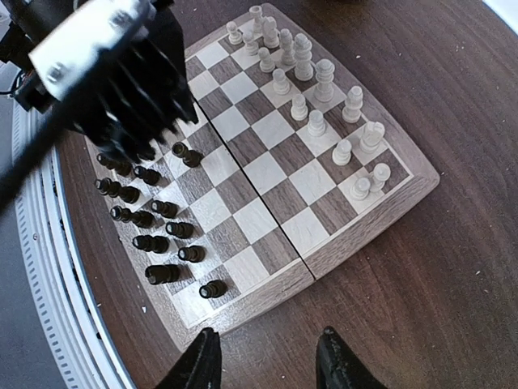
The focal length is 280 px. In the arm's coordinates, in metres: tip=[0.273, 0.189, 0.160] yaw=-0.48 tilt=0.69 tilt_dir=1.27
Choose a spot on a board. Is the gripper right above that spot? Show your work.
Board: pixel (272, 211)
Where the gripper would land: (290, 298)
Gap right in the image ≈ -0.013 m
Gap up in the image ≈ 0.073 m
Image right, in the arm's axes = (cos(yaw), sin(yaw)) = (cos(-0.48), sin(-0.48)) = (0.887, -0.462)
Image up, in the arm's axes = (-sin(yaw), cos(yaw)) = (0.462, 0.887)
Move = gap right * image right + gap up * image up = -0.013 * (0.887, -0.462) + 0.073 * (0.462, 0.887) = (0.022, 0.071) m
Target = tip + move = (0.273, 0.189) + (0.022, 0.071) = (0.295, 0.260) m
Length of the move = sqrt(0.022^2 + 0.071^2) = 0.074 m
Lined up (within 0.02 m)? 0.074 >= 0.02, so no
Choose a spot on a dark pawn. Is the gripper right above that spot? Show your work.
Dark pawn: pixel (214, 289)
Where the gripper would land: (290, 298)
Gap right in the image ≈ -0.061 m
Gap up in the image ≈ 0.009 m
Image right, in the arm's axes = (cos(yaw), sin(yaw)) = (cos(-0.48), sin(-0.48)) = (0.887, -0.462)
Image up, in the arm's axes = (-sin(yaw), cos(yaw)) = (0.462, 0.887)
Move = gap right * image right + gap up * image up = -0.061 * (0.887, -0.462) + 0.009 * (0.462, 0.887) = (-0.050, 0.036) m
Target = tip + move = (0.273, 0.189) + (-0.050, 0.036) = (0.223, 0.225) m
Length of the move = sqrt((-0.050)^2 + 0.036^2) = 0.062 m
Lined up (within 0.02 m)? 0.062 >= 0.02, so no
